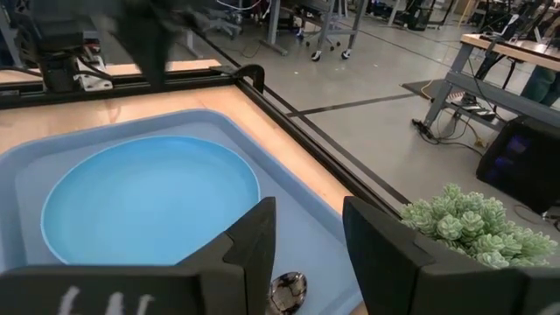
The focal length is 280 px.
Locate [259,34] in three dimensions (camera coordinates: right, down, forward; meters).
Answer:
(-0.352, -1.980, 4.487)

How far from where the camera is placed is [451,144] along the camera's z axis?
246.6 cm

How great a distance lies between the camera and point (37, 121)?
48.6 cm

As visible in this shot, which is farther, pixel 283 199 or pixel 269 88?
pixel 269 88

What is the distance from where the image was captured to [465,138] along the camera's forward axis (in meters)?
2.59

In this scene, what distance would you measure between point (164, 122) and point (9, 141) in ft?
0.75

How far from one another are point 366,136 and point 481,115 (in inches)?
39.99

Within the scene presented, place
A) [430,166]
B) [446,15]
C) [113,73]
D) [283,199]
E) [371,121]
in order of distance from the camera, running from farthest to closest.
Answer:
1. [446,15]
2. [371,121]
3. [430,166]
4. [113,73]
5. [283,199]

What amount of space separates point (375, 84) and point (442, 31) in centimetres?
385.5

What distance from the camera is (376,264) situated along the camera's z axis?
0.250 feet

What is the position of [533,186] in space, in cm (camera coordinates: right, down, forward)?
(164.8, 18.3, 183.0)

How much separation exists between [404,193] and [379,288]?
1928 millimetres

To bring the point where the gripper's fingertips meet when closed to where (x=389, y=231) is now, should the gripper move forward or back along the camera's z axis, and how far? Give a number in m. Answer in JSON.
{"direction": "back", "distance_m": 0.035}

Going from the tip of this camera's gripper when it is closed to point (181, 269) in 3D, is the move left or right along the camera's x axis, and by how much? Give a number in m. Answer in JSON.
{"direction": "left", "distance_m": 0.023}

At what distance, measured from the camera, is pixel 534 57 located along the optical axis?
5.915 feet

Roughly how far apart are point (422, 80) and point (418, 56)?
135.6 centimetres

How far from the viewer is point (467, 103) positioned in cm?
253.9

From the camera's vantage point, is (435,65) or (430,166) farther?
(435,65)

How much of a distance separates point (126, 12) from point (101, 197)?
0.23 meters

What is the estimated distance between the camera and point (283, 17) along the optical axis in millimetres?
4665

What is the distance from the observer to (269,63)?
3.48 m

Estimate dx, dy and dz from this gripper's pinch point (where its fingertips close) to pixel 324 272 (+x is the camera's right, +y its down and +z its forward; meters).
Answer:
(0.040, 0.117, 0.226)

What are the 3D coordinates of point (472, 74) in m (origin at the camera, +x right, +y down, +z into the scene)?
(1.635, -0.719, 2.392)

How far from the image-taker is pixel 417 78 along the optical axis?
3835 millimetres

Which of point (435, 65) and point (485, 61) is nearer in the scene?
point (485, 61)

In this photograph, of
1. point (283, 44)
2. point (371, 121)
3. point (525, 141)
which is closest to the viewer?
point (525, 141)

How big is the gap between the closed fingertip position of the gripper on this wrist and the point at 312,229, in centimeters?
28.8
